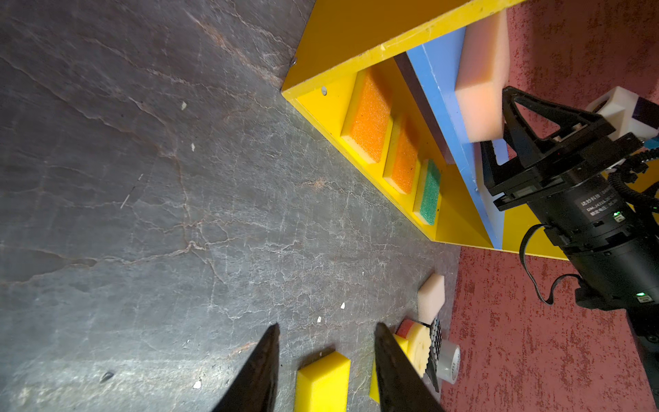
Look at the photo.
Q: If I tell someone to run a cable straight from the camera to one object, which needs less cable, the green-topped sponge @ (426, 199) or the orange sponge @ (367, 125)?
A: the orange sponge
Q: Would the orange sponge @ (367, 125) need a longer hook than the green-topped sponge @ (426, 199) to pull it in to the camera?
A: no
